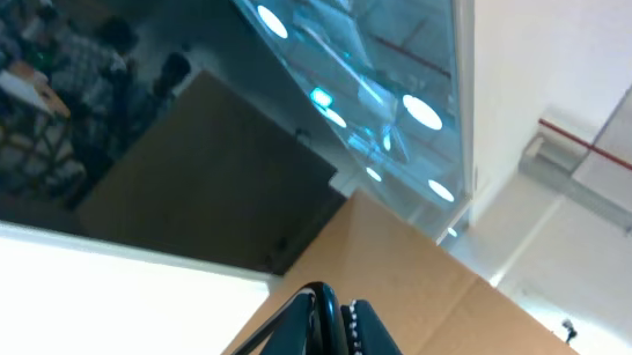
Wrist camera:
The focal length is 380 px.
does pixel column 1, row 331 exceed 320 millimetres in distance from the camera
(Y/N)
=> Y
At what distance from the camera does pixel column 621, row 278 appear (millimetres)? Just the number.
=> 2576
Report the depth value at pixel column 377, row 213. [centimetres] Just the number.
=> 106.1
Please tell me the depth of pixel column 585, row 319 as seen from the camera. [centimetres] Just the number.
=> 260.1
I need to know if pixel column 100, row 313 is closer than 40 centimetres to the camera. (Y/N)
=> N
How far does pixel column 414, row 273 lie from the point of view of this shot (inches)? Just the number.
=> 38.5
